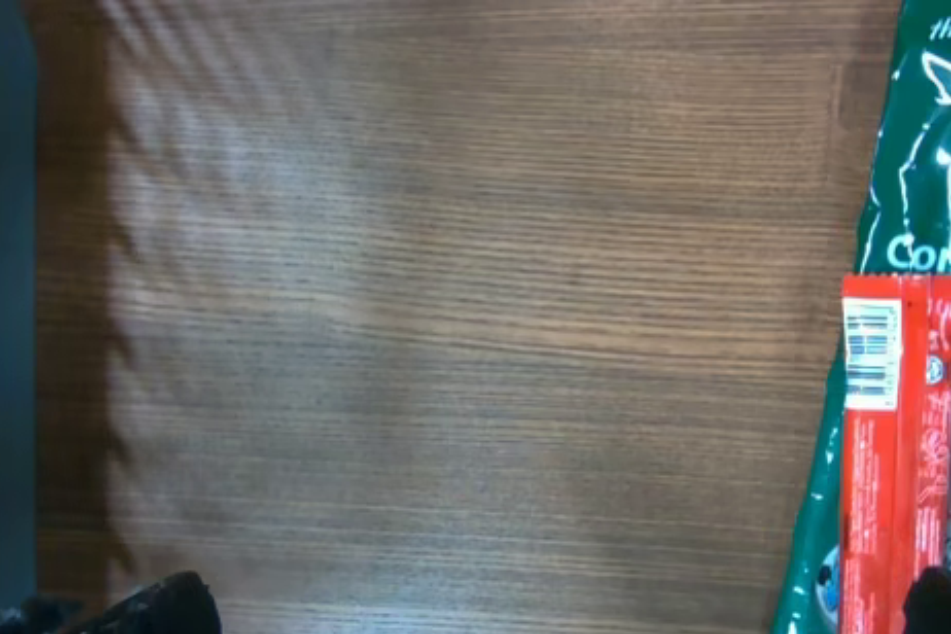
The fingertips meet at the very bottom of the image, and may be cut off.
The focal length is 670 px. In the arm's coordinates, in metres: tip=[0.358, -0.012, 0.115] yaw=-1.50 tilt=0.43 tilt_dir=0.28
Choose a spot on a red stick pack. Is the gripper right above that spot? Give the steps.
Red stick pack: pixel (900, 307)
Spot straight below the gripper: (599, 462)
Offset right in the picture ≈ 0.087 m
Offset up in the picture ≈ 0.050 m
Picture right, in the arm's axes = (cos(yaw), sin(yaw)) = (cos(-1.50), sin(-1.50)) = (0.071, -0.997)
Picture up, in the arm's axes = (-sin(yaw), cos(yaw)) = (0.997, 0.071)
Move = offset right * picture right + offset up * picture up = 0.087 * (0.071, -0.997) + 0.050 * (0.997, 0.071) = (0.056, -0.083) m
New position = tip + move = (0.358, -0.012) + (0.056, -0.083) = (0.414, -0.095) m
Length of the move = sqrt(0.056^2 + (-0.083)^2) = 0.100 m
Lined up (within 0.02 m)? 0.100 >= 0.02, so no
